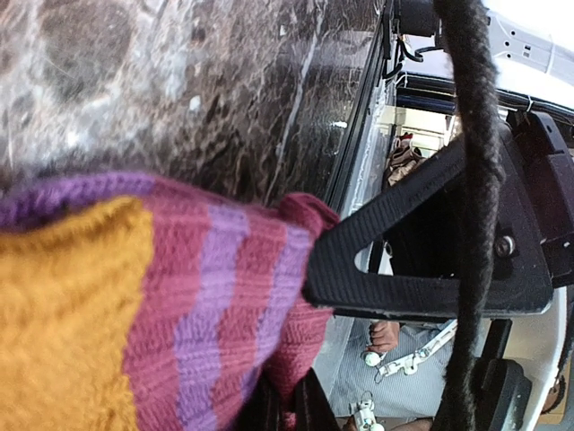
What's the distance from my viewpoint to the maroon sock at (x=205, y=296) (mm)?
50 mm.
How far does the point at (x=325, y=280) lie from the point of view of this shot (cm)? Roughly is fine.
8 cm.
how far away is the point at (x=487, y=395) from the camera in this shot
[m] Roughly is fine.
0.09 m.
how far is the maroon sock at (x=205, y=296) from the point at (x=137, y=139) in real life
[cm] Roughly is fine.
3 cm.
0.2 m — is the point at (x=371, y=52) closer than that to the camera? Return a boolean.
False
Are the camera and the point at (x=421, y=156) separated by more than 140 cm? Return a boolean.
False
